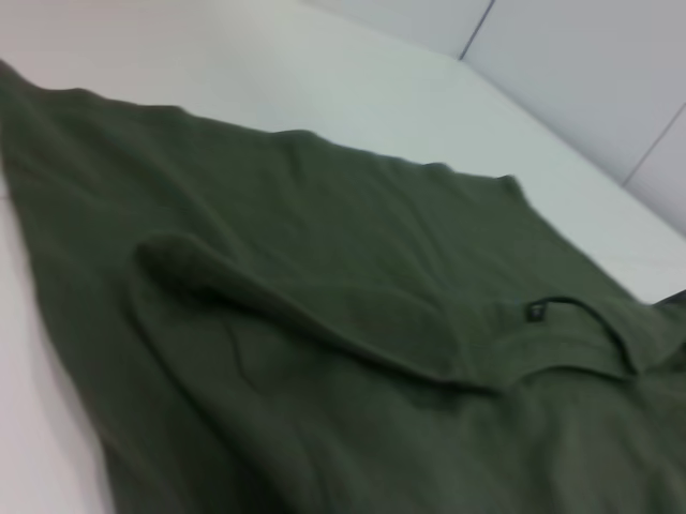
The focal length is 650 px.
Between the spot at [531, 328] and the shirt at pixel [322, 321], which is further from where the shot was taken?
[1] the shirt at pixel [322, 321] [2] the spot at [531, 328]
[2] the spot at [531, 328]
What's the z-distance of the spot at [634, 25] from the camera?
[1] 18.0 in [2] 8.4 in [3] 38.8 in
[3] 38.8 in
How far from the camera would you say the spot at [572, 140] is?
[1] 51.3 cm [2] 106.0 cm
[2] 106.0 cm
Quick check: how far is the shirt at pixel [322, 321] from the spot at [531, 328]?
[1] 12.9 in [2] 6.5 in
[2] 6.5 in
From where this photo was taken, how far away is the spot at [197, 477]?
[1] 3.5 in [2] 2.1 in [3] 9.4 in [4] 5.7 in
[3] 9.4 in
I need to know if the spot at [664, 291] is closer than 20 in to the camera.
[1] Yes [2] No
[2] No
